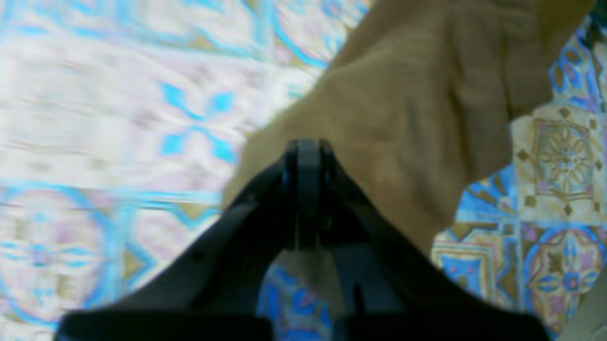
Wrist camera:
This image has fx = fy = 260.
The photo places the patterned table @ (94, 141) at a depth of 16.2 cm.
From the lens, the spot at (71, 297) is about 15.2 cm away.
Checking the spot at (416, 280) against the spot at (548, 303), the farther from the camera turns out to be the spot at (548, 303).
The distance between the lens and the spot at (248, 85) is 18.2 cm.
